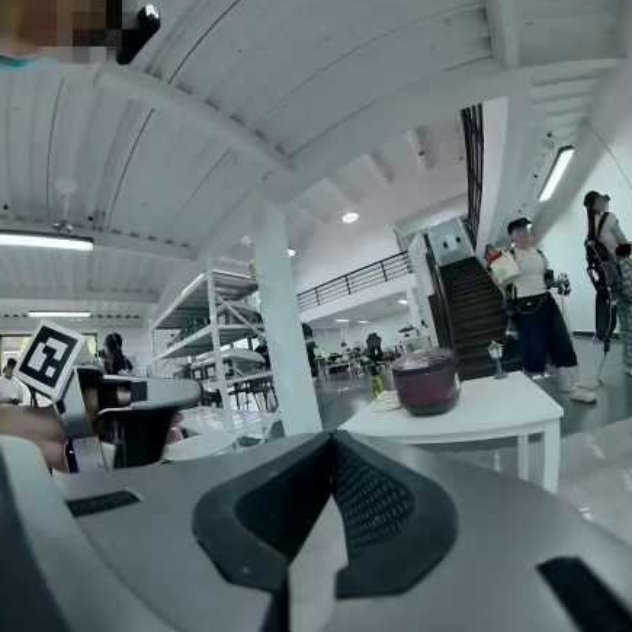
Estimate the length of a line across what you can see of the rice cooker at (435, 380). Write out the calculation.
Real size ≈ 23.7 cm
Edge pixels: (396, 388), (458, 377)
Size in the image = √((458 - 396)² + (388 - 377)²) = 63 px
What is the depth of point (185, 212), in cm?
205.2
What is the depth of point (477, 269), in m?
5.193
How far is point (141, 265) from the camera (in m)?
2.668
